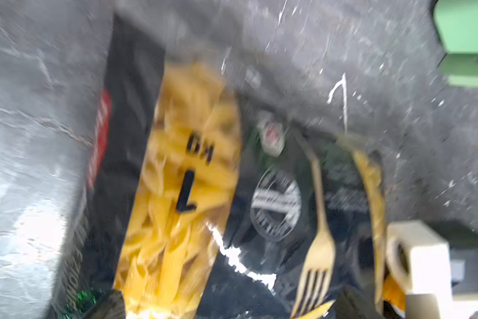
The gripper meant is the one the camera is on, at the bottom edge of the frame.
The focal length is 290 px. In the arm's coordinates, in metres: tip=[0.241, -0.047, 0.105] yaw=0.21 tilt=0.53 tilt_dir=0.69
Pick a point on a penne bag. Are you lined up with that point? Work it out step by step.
Penne bag: at (211, 204)
Where the gripper would land: (188, 247)
Offset right in the picture ~ 0.012 m
Offset up in the picture ~ 0.016 m
Picture right, in the arm's axes = (cos(yaw), sin(yaw)) = (cos(0.21), sin(0.21)) = (0.978, 0.208)
Picture up, in the arm's axes = (-sin(yaw), cos(yaw)) = (-0.208, 0.978)
Move = offset right * picture right + offset up * picture up = 0.012 * (0.978, 0.208) + 0.016 * (-0.208, 0.978) = (0.008, 0.018) m
Target = tip + move = (0.241, -0.047) + (0.008, 0.018) = (0.249, -0.029) m
Distance to move = sqrt(0.008**2 + 0.018**2) = 0.01970 m
Lined up (within 0.02 m)? 0.01970 < 0.02, so yes
